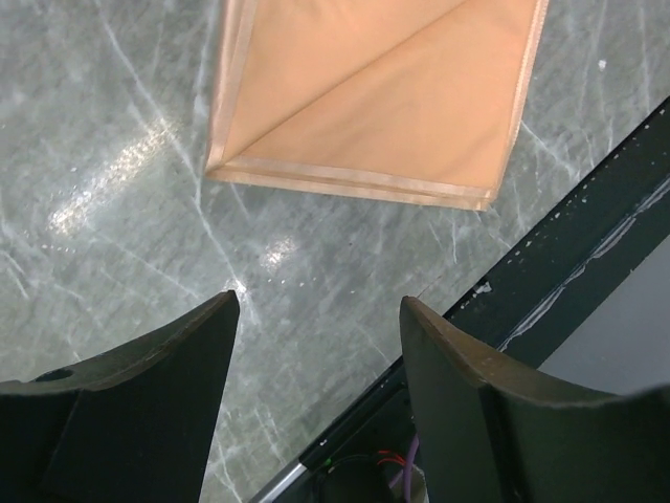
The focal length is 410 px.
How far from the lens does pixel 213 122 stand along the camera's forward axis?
28.6cm

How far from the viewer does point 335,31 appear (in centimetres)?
29.1

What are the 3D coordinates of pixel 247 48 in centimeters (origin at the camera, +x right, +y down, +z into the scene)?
(-5.9, -14.1, 27.9)

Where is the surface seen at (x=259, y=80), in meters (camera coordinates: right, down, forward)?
(-0.052, -0.122, 0.286)

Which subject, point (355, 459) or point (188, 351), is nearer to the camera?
point (188, 351)

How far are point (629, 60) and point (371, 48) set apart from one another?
0.246 m

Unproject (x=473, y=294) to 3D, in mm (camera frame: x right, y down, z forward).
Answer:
(130, 38, 378)

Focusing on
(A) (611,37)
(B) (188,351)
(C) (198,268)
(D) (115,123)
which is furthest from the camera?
(A) (611,37)

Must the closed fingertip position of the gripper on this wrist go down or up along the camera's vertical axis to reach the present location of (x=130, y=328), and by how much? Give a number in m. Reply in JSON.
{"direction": "down", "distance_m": 0.038}

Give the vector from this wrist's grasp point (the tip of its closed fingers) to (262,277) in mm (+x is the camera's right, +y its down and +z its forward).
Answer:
(-50, 0, 173)

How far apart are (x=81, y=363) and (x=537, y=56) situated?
38.7 centimetres

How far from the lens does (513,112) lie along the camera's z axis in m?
0.339

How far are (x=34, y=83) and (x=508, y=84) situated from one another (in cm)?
34.2

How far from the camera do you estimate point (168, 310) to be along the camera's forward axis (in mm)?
309

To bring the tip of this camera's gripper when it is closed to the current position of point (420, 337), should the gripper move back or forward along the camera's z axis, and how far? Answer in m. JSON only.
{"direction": "back", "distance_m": 0.035}

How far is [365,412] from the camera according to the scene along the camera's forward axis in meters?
0.379

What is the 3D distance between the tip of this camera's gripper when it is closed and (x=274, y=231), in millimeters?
175

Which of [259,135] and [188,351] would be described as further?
[259,135]

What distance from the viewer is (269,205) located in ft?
1.018

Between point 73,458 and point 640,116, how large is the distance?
483 mm

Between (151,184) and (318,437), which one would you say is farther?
(318,437)

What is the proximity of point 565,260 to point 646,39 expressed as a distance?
207mm

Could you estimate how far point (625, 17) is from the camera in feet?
1.151

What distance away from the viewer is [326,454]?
14.76 inches

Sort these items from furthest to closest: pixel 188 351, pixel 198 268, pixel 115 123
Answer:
pixel 198 268
pixel 115 123
pixel 188 351

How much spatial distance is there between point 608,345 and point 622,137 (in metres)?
0.215

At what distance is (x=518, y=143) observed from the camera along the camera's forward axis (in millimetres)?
355
